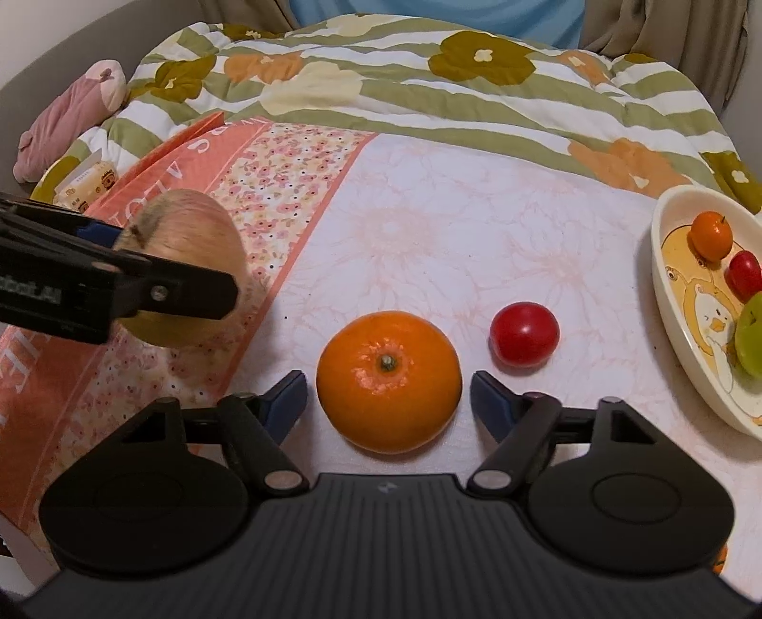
> To wedge a folded napkin into the gap between the orange at (x=390, y=383) and the tomato at (x=525, y=334), which side of the orange at (x=390, y=383) should it go against, from the camera's view: left or right?
right
> Suppose something hits the tomato at (x=525, y=334) on the side opposite the orange at (x=390, y=383). Does the tomato at (x=525, y=334) move left or right in the image?
left
